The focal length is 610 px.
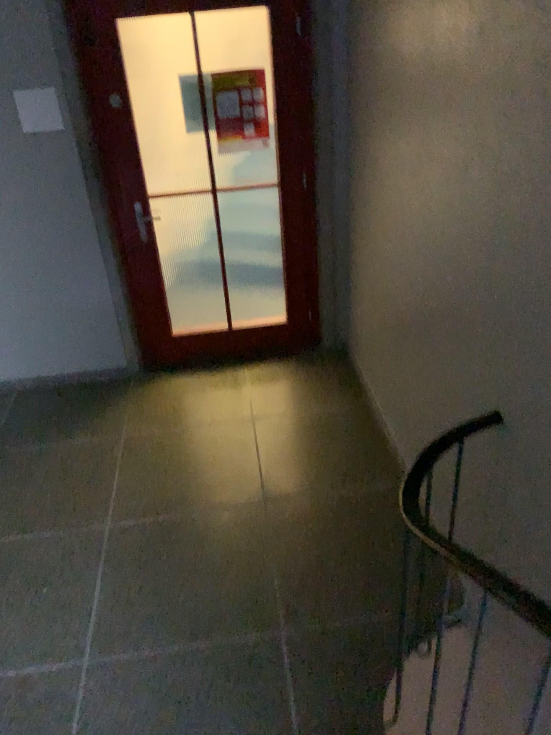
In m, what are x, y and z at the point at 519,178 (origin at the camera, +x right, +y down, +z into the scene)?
(0.61, -0.45, 1.51)

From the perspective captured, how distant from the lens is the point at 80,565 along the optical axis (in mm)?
2584

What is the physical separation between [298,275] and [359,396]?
0.85 m

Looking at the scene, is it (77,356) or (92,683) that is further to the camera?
(77,356)

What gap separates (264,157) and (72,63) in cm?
109

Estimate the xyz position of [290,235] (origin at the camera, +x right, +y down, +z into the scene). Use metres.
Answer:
(0.09, -0.74, 3.65)

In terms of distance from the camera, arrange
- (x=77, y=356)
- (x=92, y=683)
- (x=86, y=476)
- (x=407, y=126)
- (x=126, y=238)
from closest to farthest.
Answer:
(x=92, y=683) < (x=407, y=126) < (x=86, y=476) < (x=126, y=238) < (x=77, y=356)

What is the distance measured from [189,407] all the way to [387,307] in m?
1.35

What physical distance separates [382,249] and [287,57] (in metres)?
1.21

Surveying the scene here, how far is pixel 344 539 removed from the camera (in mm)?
2604

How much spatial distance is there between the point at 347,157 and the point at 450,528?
2066mm

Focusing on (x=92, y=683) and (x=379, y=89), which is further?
(x=379, y=89)

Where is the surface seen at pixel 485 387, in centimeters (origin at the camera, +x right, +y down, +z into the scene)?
(66, 9, 189)

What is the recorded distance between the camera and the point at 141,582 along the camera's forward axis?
2.49 metres

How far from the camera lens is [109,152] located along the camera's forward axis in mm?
3314

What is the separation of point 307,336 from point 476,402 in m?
2.10

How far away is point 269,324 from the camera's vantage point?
3.95 meters

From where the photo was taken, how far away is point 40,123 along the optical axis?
3.12 m

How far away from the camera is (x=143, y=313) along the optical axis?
3793mm

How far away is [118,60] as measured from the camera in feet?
10.1

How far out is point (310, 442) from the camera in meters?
3.20

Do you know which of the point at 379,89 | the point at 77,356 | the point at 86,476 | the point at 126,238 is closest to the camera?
the point at 379,89

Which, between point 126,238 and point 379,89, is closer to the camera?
point 379,89
